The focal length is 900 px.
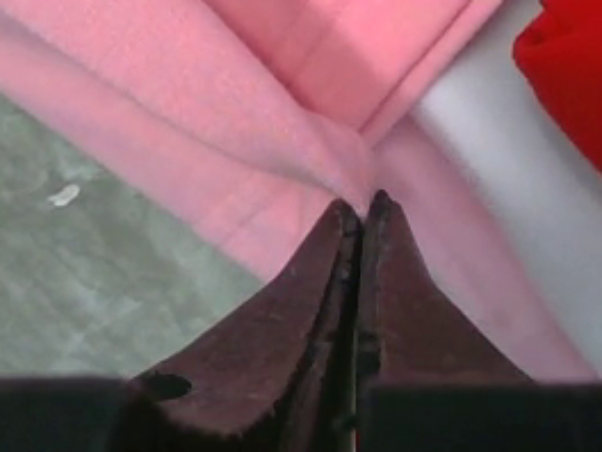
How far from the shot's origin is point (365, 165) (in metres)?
0.156

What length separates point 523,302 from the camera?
0.631 feet

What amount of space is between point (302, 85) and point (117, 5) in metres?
0.036

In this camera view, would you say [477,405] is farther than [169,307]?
No

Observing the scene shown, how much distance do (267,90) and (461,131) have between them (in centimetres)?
3.8

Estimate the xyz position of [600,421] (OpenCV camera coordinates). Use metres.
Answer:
(0.011, 0.007, 0.033)

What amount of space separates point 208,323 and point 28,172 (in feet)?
0.181

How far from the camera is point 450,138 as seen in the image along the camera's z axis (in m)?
0.167

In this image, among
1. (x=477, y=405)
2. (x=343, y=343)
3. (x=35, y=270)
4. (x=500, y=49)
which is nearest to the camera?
(x=477, y=405)

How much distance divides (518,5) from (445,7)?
1.6 cm

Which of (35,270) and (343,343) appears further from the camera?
(35,270)

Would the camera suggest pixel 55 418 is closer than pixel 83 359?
Yes

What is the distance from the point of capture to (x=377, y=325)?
9.3 cm

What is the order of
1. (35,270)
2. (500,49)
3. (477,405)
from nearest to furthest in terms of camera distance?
(477,405) < (500,49) < (35,270)

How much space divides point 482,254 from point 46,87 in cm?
9.6

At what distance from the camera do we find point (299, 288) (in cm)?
10.4

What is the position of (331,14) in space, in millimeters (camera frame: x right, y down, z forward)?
(6, -38, 159)

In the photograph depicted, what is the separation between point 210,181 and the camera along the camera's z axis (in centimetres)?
19.2

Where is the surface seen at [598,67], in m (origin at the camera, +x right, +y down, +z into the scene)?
(0.044, -0.023, 0.128)

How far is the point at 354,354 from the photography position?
9.4 centimetres

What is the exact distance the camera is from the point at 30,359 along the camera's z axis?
0.755 feet

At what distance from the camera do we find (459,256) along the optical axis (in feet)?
0.607

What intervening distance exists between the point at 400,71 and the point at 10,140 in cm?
9.8
